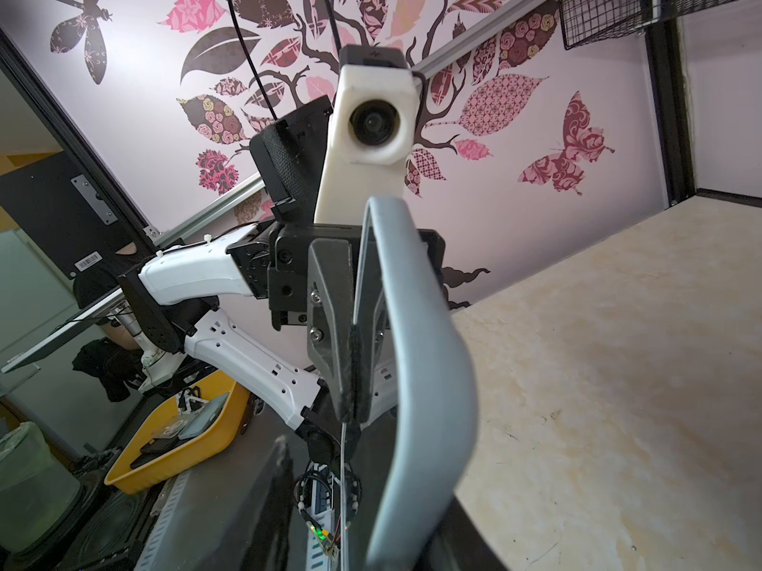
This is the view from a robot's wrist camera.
The planar move that aligns the end effector with the pale blue-grey phone case located at (425, 370) is 0.013 m to the right and 0.053 m up.
From the viewpoint of this photo, the pale blue-grey phone case located at (425, 370) is 0.048 m away.
